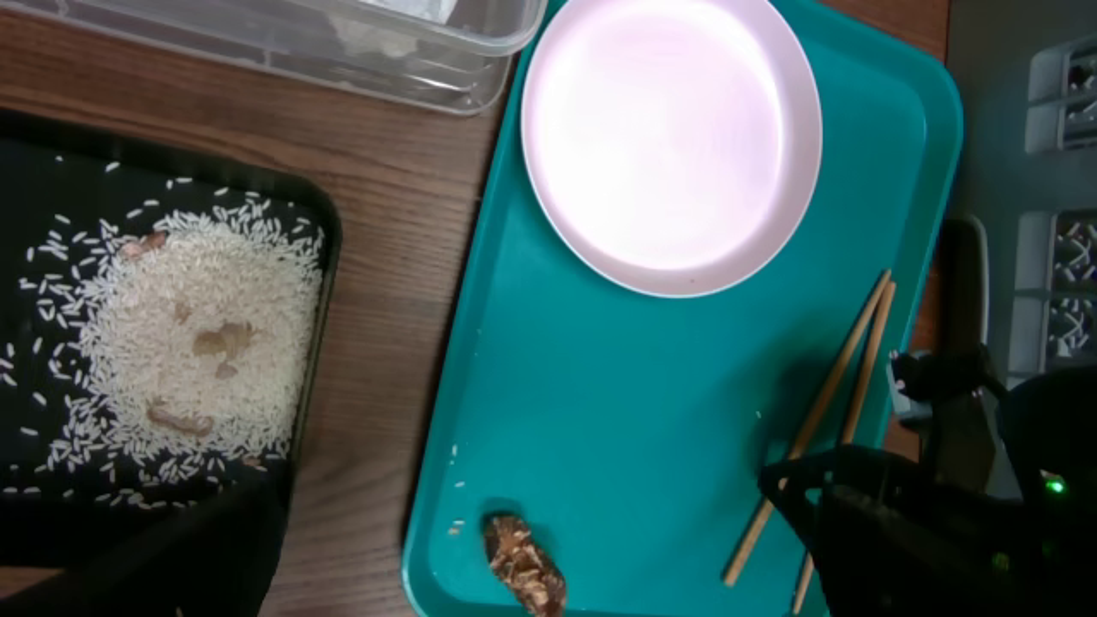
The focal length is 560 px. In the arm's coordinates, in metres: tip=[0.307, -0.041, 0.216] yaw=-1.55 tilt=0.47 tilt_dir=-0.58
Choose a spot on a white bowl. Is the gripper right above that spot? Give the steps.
White bowl: at (672, 117)
Going straight down, the gripper lands at: (438, 341)
Gap right in the picture ≈ 0.136 m
Gap up in the picture ≈ 0.130 m
Picture right, in the arm's axes = (cos(yaw), sin(yaw)) = (cos(-1.55), sin(-1.55)) = (0.021, -1.000)
Picture up, in the arm's axes = (-sin(yaw), cos(yaw)) = (1.000, 0.021)
Move = gap right · picture right + gap up · picture up = 0.136 · (0.021, -1.000) + 0.130 · (1.000, 0.021) = (0.133, -0.133) m
Goal = tip + move = (0.307, -0.041) + (0.133, -0.133) = (0.440, -0.174) m
Length of the move = √(0.133² + (-0.133)²) = 0.188 m
Lined up (within 0.02 m)? 0.188 ≥ 0.02, so no
